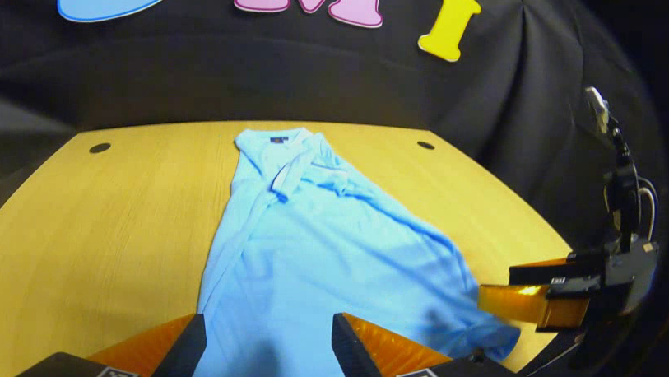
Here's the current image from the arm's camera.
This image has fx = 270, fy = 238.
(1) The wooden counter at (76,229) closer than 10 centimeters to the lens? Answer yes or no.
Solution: No
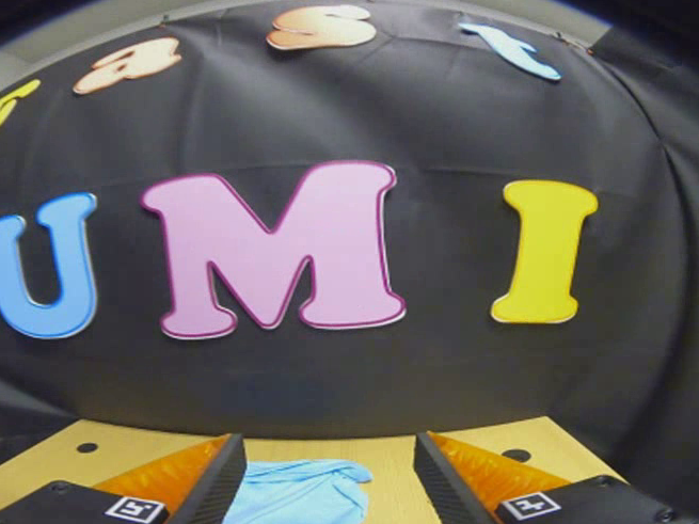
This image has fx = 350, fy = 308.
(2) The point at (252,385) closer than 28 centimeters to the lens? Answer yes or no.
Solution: No
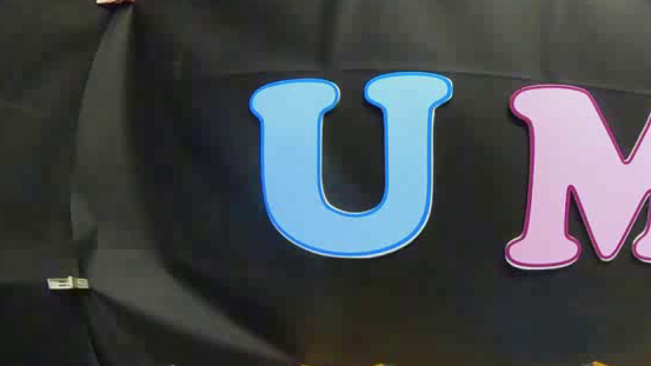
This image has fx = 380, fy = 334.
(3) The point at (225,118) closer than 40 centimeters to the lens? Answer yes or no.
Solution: No
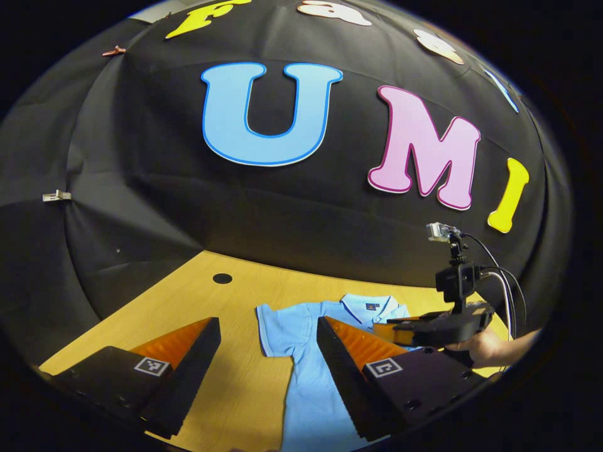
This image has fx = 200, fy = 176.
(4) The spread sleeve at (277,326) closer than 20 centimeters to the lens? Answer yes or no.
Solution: No
